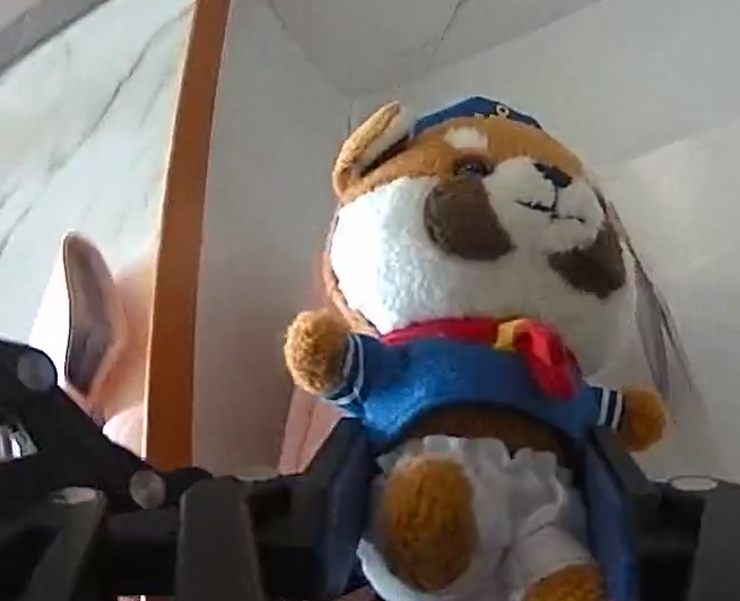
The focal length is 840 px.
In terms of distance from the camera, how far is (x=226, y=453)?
229 millimetres

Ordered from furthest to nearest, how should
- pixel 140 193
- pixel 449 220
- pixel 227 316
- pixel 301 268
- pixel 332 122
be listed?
pixel 140 193 > pixel 332 122 > pixel 301 268 > pixel 227 316 > pixel 449 220

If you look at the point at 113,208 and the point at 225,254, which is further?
the point at 113,208

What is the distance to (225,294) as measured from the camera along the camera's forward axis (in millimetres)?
254

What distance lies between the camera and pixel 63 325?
0.36 m

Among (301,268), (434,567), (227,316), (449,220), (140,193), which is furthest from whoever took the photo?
(140,193)

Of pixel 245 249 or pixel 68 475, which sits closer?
pixel 68 475

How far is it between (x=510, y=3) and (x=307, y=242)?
0.470ft

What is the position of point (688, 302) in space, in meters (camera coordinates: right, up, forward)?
(0.111, -0.001, 0.283)

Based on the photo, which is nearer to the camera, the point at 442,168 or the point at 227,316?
the point at 442,168

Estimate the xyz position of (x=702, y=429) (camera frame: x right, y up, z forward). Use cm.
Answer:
(10.7, -4.3, 26.0)

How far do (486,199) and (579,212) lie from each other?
0.052ft

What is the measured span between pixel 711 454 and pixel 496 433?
16.8 centimetres

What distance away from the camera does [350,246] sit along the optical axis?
0.15 m

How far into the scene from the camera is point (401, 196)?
141 millimetres

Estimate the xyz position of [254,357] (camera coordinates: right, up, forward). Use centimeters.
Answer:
(-3.5, -1.7, 25.6)

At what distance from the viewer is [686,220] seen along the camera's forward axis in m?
0.30

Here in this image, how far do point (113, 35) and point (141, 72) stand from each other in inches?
3.47

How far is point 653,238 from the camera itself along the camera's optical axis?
30.2 cm

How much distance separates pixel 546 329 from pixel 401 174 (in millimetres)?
40

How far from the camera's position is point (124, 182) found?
505 millimetres

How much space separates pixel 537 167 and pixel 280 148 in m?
0.19

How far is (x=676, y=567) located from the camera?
0.09 metres
